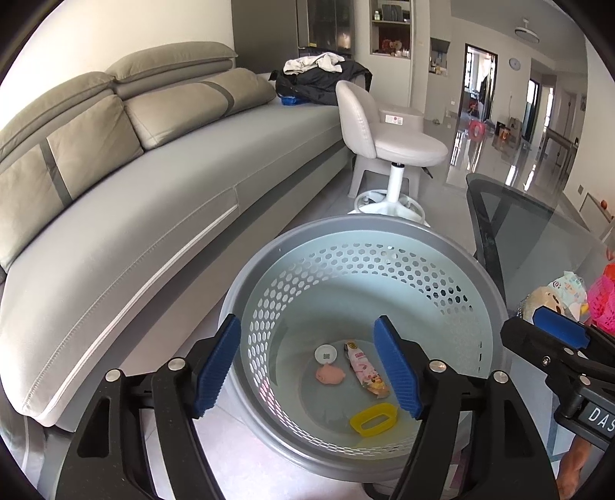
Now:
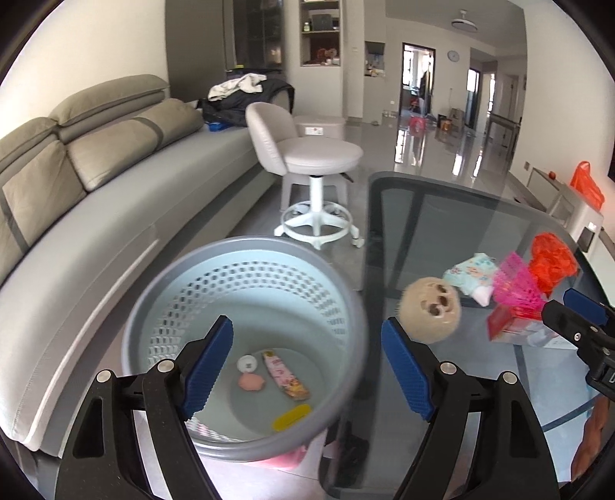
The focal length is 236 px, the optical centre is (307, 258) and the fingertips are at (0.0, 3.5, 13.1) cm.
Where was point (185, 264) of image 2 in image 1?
[300, 237]
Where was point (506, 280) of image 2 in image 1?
[600, 300]
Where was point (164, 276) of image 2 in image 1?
[275, 248]
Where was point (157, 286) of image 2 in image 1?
[267, 257]
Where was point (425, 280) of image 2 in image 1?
[544, 289]
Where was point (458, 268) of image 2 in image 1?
[558, 282]
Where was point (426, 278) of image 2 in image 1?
[545, 287]
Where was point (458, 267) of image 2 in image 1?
[558, 281]
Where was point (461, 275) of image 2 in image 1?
[561, 289]
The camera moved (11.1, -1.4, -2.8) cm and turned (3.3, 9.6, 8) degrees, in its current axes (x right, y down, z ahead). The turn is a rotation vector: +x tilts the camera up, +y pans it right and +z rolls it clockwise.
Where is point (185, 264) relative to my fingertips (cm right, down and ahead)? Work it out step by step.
Same point in image 1: (300, 237)
Lens distortion: too large to triangulate
Depth by eye ≈ 28.2 cm
Right of the camera ≈ -16.1 cm
Down from the camera ≈ 0.9 cm
From the fingertips = (right, down, depth) - fingertips = (-16.1, 0.9, 28.2) - (0.0, 3.5, 13.1) = (-16.1, -2.6, 15.1) cm
Between the fingers? no
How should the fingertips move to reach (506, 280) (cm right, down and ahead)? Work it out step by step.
Same point in image 1: (600, 300)
Lens distortion: too large to triangulate
Depth by eye ≈ 16.5 cm
Right of the camera ≈ 19.1 cm
Down from the camera ≈ 2.1 cm
From the fingertips = (right, down, depth) - fingertips = (19.1, 2.1, 16.5) - (0.0, 3.5, 13.1) = (19.1, -1.4, 3.4) cm
Between the fingers? no
